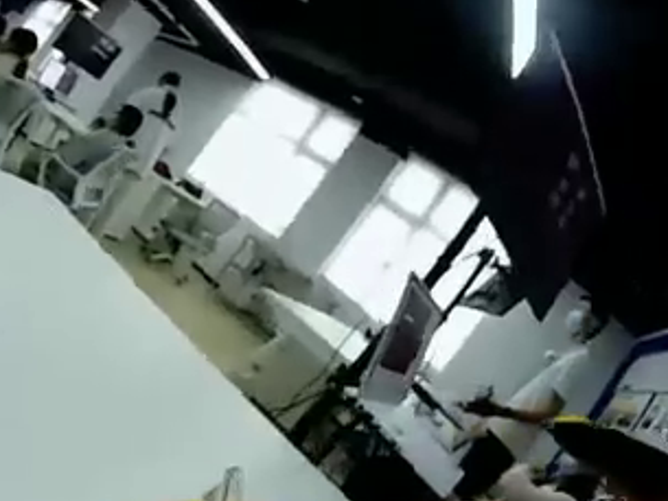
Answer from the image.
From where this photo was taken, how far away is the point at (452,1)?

2786 mm

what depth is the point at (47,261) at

609 mm

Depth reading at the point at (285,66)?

5536 mm

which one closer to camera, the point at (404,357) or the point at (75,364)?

The point at (75,364)

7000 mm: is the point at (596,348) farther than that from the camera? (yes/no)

No

